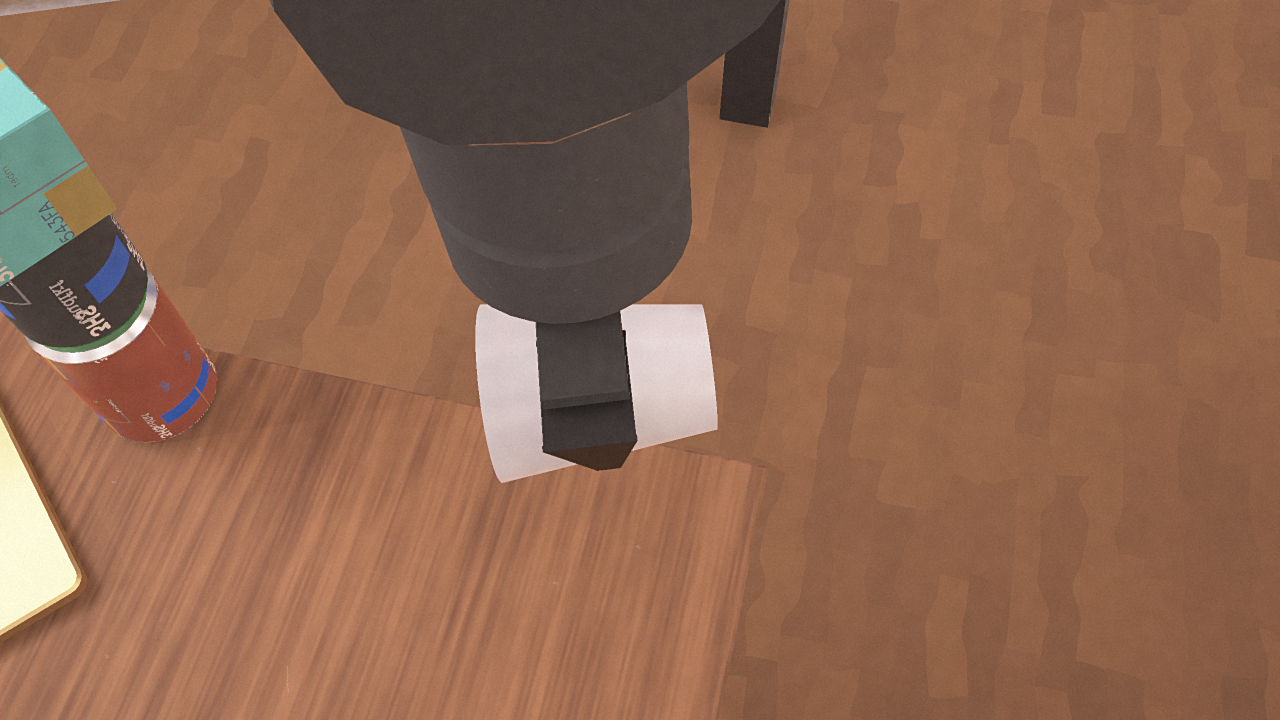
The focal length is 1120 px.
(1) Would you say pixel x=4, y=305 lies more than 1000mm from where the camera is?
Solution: No
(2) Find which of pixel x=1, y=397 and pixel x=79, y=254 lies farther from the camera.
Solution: Pixel x=1, y=397
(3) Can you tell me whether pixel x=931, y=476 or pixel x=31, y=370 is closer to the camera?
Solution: Pixel x=31, y=370
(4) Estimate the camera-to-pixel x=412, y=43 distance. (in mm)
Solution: Approx. 182mm
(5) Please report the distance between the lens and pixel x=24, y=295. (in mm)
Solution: Approx. 560mm
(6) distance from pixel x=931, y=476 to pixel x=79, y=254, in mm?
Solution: Approx. 1071mm
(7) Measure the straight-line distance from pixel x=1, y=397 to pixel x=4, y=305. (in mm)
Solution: Approx. 179mm
